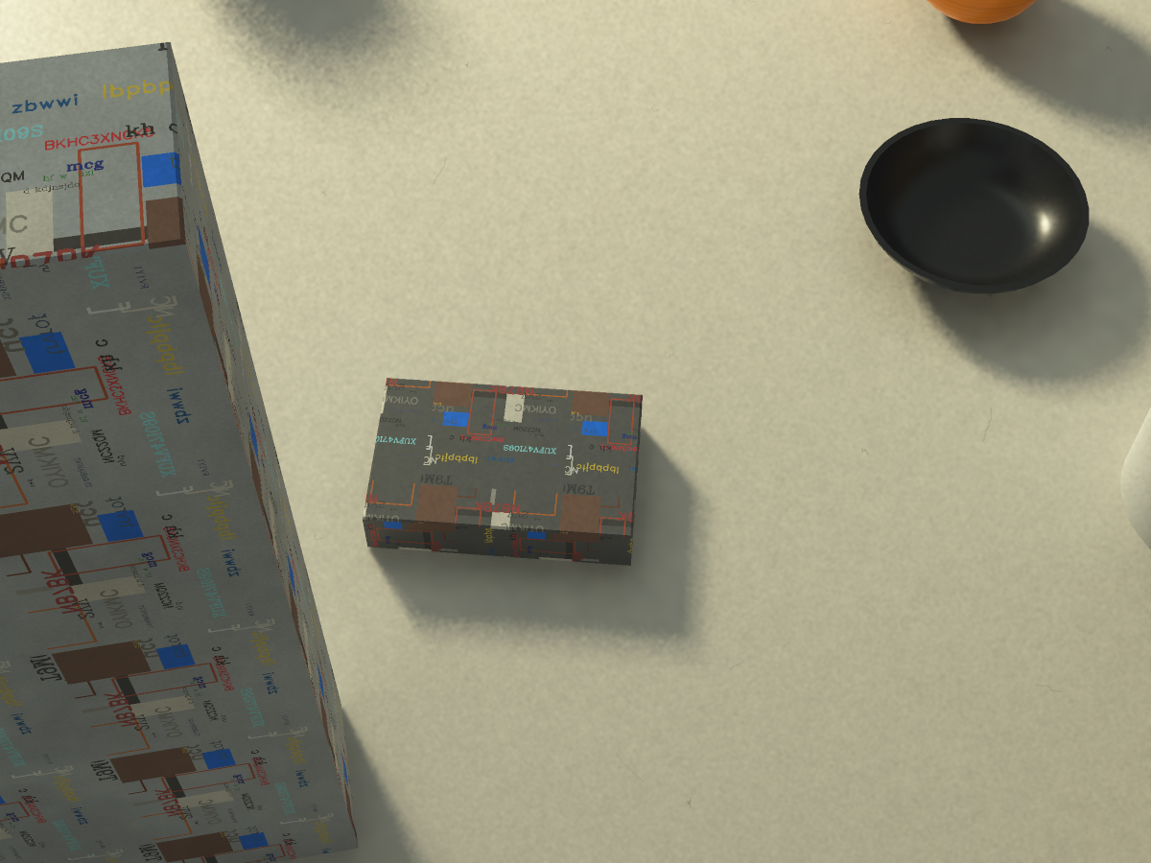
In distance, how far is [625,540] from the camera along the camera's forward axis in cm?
63.9

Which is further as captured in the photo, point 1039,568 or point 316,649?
point 1039,568

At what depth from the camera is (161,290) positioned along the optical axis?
337mm

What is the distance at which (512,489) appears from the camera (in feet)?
2.127

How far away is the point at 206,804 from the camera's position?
1.774 feet

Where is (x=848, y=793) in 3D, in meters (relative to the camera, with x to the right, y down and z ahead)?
(0.095, 0.126, 0.606)

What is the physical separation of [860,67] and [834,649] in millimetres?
298

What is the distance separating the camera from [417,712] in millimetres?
622

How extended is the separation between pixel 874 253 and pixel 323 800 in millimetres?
338

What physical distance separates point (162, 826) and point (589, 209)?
0.329 m

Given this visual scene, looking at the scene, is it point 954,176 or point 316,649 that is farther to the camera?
point 954,176

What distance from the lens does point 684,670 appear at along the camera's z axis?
631 mm

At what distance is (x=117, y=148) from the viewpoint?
34.0cm

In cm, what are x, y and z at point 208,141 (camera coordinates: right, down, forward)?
(-16.3, -12.9, 77.4)

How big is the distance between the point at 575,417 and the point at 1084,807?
231mm

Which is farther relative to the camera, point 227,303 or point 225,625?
point 225,625

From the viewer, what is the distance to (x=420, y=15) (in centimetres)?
81.9
